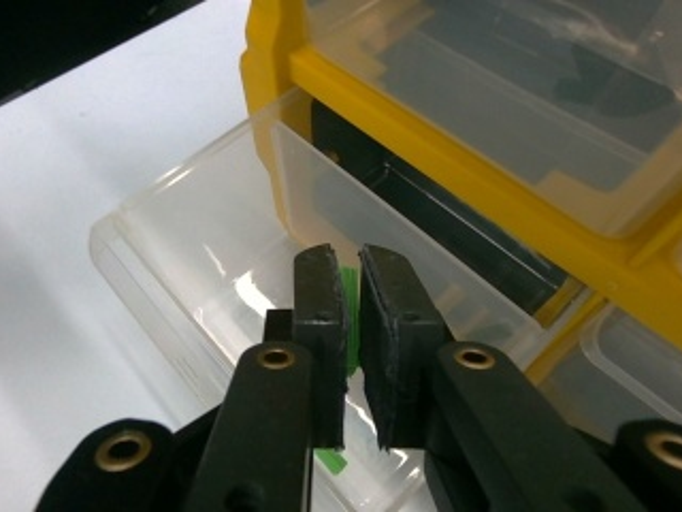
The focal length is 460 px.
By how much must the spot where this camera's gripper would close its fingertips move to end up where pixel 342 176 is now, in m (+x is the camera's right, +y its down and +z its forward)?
(0.000, -0.035, 0.044)

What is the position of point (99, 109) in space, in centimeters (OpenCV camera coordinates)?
(-17.3, -10.5, 31.7)

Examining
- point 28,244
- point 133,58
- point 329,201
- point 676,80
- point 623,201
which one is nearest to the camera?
point 676,80

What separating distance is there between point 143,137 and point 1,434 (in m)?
0.193

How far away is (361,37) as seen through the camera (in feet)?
0.457

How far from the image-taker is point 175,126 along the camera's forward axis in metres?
0.308

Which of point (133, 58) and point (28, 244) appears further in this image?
point (133, 58)

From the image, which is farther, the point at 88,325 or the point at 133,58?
the point at 133,58

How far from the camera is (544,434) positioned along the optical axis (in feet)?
0.175

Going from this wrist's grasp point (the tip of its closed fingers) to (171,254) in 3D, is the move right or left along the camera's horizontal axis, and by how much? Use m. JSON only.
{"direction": "left", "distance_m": 0.065}

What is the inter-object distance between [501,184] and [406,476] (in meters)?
0.133

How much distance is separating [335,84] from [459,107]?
0.146ft

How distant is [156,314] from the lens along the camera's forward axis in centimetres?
12.8

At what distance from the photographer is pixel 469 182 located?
0.438ft

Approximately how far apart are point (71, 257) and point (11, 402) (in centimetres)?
8.2

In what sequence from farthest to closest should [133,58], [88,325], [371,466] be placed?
[133,58] > [88,325] > [371,466]

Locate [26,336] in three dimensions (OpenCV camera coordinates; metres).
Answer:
(-0.165, 0.042, 0.229)

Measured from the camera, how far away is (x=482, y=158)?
0.131 metres

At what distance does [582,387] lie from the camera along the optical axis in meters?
0.177

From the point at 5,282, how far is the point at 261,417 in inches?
10.35

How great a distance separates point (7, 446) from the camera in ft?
0.658

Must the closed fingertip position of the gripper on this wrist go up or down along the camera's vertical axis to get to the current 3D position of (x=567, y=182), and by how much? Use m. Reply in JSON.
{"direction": "up", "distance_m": 0.026}

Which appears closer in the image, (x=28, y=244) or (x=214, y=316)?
(x=214, y=316)

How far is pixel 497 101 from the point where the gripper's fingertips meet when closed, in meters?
0.062

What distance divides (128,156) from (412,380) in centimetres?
28.0

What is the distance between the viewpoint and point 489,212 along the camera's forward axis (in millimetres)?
135

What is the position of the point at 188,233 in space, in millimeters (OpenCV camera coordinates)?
(-58, -9, 172)
